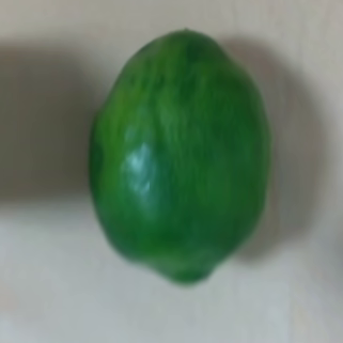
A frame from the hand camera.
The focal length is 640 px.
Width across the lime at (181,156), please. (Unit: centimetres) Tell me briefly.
The span of the lime at (181,156) from edge to edge is 6.3 cm.
